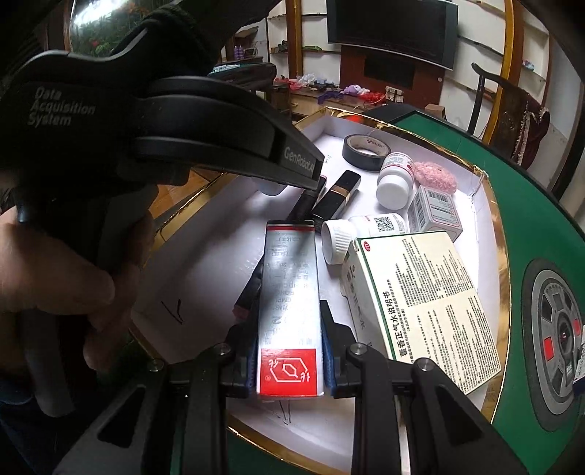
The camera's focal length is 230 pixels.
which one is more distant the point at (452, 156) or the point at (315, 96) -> the point at (315, 96)
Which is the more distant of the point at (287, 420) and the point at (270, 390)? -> the point at (287, 420)
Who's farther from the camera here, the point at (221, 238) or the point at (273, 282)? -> the point at (221, 238)
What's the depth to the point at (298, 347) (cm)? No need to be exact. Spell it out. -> nine centimetres
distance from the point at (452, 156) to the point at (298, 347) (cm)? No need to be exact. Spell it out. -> twenty-eight centimetres
